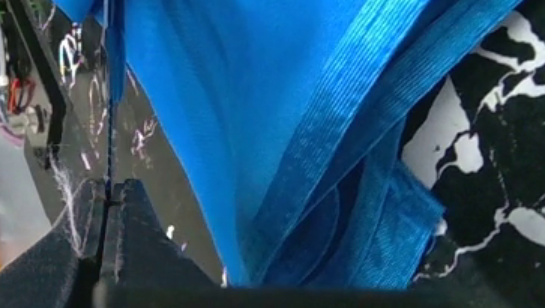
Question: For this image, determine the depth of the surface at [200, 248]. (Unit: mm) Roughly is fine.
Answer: 261 mm

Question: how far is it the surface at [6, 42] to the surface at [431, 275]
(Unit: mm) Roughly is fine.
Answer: 355 mm

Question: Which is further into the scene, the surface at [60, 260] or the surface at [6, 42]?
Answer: the surface at [6, 42]

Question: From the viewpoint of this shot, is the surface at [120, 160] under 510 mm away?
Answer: yes

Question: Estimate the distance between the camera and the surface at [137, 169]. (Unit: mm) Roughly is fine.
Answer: 299 mm

